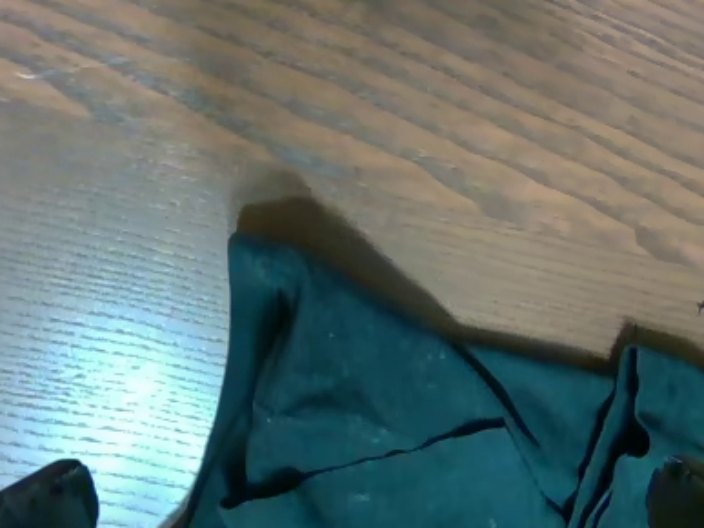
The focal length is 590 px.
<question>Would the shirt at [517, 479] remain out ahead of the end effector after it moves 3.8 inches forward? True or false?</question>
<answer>True.</answer>
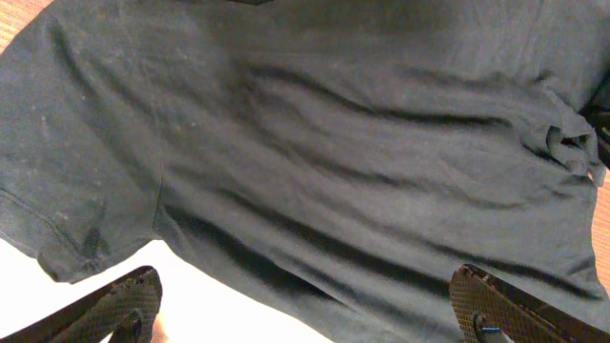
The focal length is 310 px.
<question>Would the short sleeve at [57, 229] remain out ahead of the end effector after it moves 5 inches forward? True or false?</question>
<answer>False.</answer>
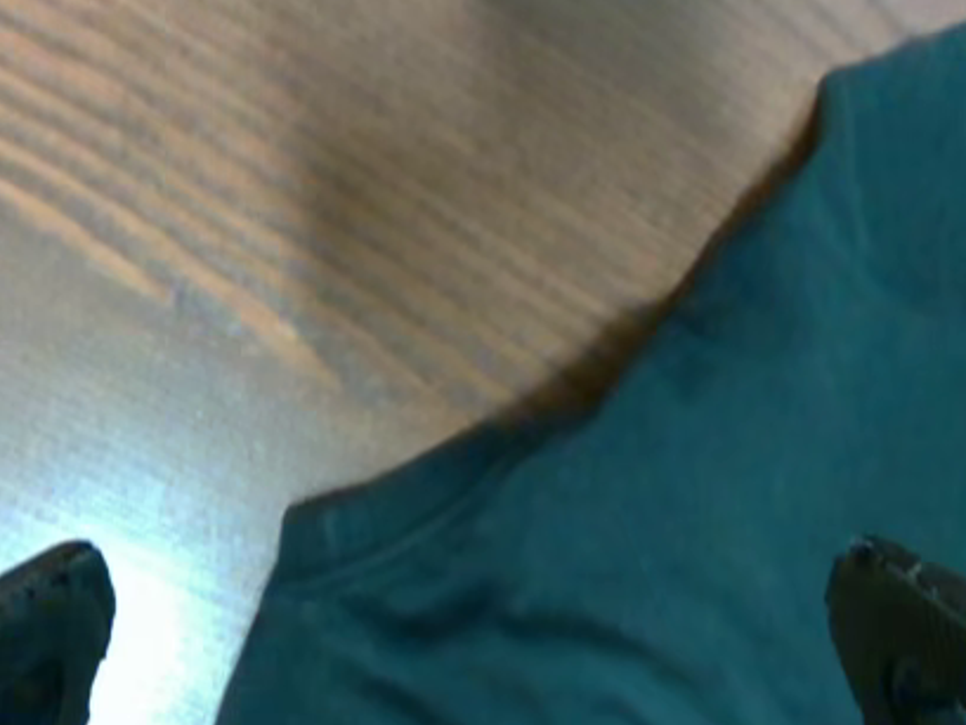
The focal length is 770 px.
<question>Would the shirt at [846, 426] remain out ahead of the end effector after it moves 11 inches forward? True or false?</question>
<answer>False.</answer>
